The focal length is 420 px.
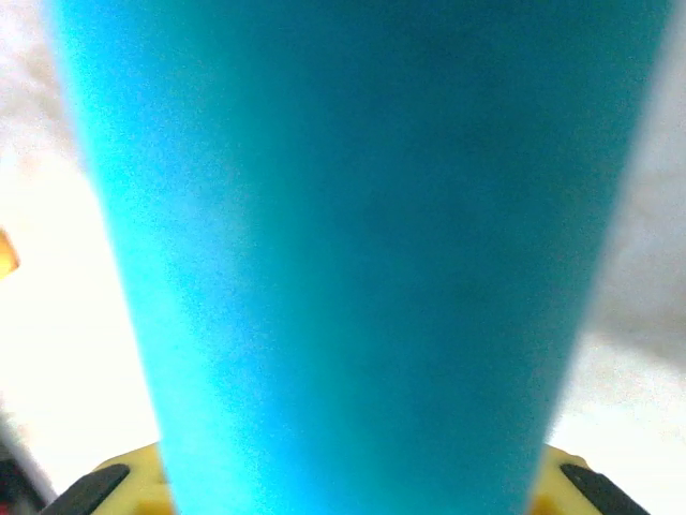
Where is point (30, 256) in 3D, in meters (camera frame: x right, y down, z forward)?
(-0.233, -0.004, 0.310)

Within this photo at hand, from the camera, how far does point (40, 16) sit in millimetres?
266

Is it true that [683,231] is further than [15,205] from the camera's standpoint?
No

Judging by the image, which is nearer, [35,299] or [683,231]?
[683,231]

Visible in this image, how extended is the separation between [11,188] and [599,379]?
390mm

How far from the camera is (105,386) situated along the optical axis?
0.884ft

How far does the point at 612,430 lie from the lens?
0.12m

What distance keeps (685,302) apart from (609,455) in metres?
0.05

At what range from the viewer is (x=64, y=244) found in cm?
28.0

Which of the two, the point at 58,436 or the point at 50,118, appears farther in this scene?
the point at 58,436

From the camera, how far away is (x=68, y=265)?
0.918 ft

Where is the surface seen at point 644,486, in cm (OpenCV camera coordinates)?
(8.3, 6.2, 11.5)

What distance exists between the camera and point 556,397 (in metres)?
0.12

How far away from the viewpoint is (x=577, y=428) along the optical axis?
122 millimetres

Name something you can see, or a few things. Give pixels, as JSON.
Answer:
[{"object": "paper", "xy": [354, 237]}]

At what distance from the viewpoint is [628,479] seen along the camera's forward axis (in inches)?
4.59

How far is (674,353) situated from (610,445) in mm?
32
